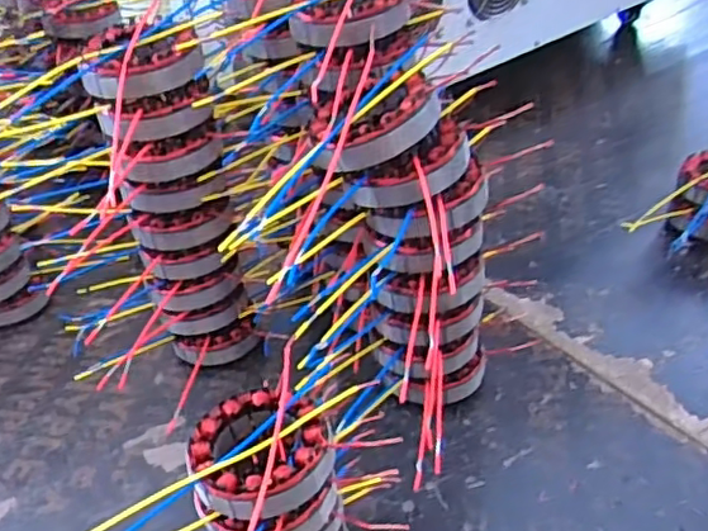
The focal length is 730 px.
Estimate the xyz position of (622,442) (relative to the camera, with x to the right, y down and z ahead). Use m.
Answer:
(0.201, 0.135, 0.558)

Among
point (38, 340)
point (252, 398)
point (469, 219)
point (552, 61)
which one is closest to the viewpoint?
point (252, 398)

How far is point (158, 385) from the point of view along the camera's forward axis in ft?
2.120

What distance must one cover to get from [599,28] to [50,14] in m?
0.891

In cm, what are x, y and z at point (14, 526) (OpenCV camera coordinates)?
(-26.0, 19.9, 52.3)

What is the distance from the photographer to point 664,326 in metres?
0.683

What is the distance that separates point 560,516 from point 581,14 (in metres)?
0.837

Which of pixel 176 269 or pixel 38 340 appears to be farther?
pixel 38 340

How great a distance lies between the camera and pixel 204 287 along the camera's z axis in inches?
24.87

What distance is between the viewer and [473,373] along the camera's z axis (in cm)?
60.3

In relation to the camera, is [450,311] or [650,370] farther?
[650,370]

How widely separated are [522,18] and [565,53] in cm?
20.7

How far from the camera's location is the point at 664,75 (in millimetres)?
1165

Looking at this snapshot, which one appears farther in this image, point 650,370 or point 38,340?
point 38,340

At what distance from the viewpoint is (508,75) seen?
3.832ft

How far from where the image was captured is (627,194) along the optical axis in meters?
0.888

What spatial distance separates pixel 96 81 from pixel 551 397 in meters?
0.424

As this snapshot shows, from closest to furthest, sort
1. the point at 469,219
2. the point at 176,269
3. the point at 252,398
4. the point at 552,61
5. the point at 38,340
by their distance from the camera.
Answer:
1. the point at 252,398
2. the point at 469,219
3. the point at 176,269
4. the point at 38,340
5. the point at 552,61

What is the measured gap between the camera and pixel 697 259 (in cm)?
77.0

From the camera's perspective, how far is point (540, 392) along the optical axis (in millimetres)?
615

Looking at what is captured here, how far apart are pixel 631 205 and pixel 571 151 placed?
0.129 meters

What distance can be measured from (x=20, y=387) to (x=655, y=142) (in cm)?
83.5

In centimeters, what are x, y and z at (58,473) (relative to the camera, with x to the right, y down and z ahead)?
(-24.2, 17.0, 56.9)
